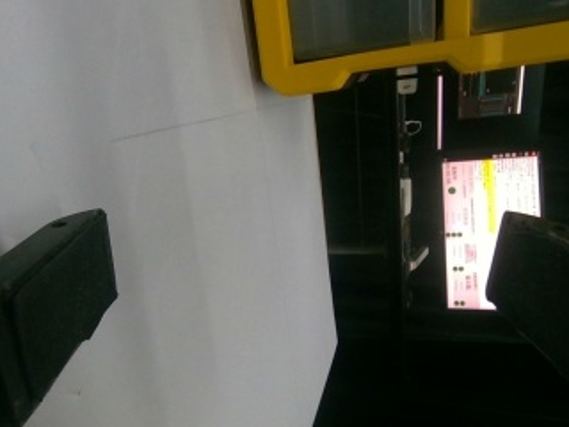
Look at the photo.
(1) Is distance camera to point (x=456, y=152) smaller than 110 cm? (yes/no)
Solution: No
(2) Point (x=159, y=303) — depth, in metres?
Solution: About 0.145 m
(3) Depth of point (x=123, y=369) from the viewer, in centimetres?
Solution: About 12.6 cm
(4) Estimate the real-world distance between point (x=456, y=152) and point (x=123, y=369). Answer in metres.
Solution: About 1.582 m
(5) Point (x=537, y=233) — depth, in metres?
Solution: About 0.072 m
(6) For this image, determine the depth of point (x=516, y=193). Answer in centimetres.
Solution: About 143.2 cm
